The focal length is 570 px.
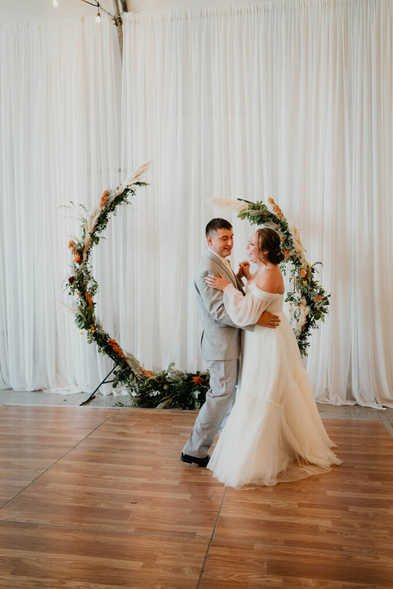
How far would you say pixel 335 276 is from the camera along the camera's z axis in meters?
5.38

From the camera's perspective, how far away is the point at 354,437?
440cm

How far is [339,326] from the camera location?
538 centimetres

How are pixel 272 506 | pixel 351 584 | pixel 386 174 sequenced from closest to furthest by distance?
pixel 351 584
pixel 272 506
pixel 386 174

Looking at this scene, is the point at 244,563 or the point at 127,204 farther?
the point at 127,204

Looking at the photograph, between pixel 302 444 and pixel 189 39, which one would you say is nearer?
pixel 302 444

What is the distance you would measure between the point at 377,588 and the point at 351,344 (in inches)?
126

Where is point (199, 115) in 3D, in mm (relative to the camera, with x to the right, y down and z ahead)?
(28, -1755, 5586)

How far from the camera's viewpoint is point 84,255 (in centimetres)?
534

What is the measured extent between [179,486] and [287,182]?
3115 millimetres

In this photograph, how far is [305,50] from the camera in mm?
5363

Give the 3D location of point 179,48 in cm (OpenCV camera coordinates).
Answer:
(-17, -240, 557)

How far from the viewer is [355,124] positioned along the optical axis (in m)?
5.30

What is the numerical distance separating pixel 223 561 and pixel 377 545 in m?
0.75

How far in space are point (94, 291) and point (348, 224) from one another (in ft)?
8.17

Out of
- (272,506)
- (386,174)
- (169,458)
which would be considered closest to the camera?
(272,506)

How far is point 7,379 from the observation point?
20.3ft

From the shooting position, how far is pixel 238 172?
549cm

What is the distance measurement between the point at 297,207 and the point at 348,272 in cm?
79

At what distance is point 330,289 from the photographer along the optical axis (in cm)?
538

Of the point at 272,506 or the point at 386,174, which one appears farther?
the point at 386,174

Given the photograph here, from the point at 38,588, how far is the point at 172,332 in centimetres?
344

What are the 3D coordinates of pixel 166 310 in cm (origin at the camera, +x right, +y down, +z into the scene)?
(-31, 16, 571)
